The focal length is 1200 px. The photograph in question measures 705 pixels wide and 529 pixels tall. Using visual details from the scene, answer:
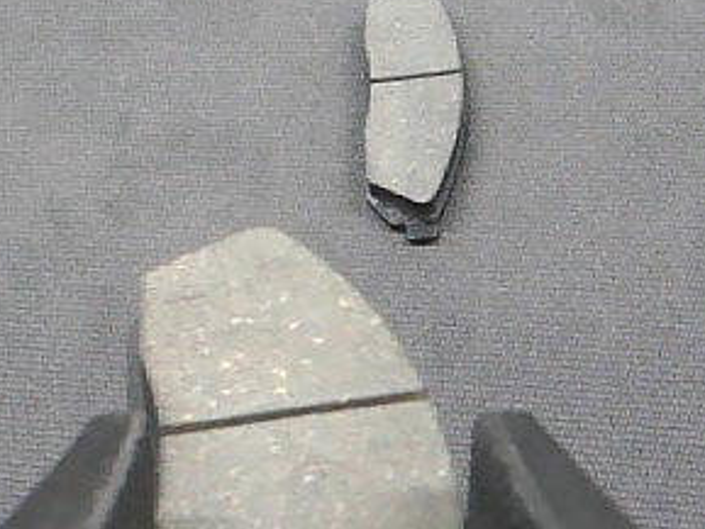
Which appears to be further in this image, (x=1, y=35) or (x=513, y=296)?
(x=1, y=35)

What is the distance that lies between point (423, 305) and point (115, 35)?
0.561 ft

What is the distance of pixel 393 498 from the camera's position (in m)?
0.135

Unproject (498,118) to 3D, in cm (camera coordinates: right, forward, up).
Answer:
(5.1, 42.5, 5.1)

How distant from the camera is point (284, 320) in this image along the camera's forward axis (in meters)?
0.163

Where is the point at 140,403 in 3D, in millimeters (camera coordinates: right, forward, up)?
(-28, 161, -18)

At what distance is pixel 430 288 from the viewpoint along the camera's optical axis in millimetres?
394

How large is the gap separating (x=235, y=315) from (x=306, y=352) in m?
0.012

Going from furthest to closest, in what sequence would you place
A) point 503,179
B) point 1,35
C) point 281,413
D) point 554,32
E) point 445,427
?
point 1,35
point 554,32
point 503,179
point 445,427
point 281,413

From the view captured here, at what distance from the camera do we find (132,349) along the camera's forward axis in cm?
17.7

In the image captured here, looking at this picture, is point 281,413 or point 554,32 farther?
point 554,32

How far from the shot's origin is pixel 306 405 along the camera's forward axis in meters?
0.148

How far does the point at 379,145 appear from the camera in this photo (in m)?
0.409

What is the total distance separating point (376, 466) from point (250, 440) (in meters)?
0.015

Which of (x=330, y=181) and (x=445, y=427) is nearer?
(x=445, y=427)

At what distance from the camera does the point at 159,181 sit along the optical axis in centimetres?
42.7

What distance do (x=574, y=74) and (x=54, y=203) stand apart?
0.190m

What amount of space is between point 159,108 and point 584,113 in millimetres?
153

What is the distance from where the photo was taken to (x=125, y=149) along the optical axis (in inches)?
17.17

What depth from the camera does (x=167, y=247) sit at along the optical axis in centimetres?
41.3

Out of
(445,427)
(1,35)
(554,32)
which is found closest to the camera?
(445,427)

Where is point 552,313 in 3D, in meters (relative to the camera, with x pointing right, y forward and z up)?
(0.063, 0.385, -0.015)

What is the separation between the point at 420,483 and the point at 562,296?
0.258 m
